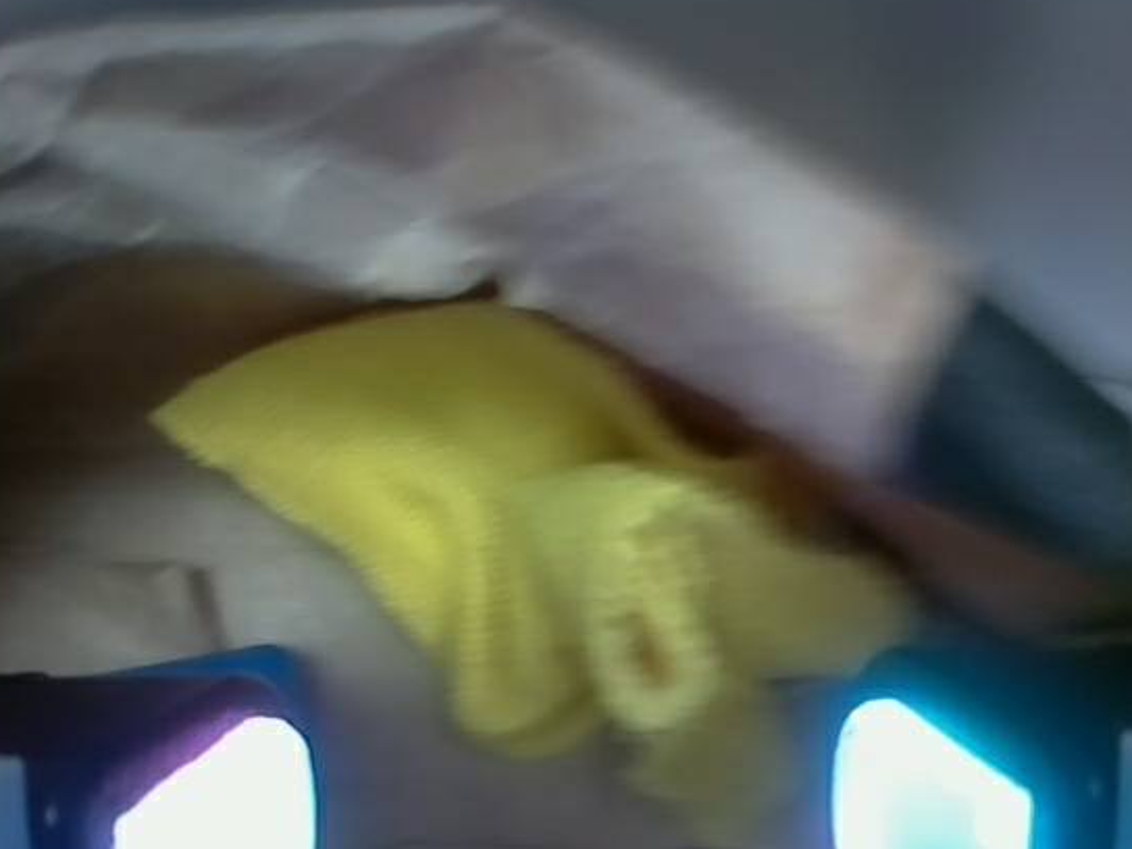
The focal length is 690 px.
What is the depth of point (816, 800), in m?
0.141
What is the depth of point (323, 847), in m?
0.132
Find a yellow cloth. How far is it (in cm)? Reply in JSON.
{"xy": [592, 573], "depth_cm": 8.3}
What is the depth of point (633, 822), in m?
0.139
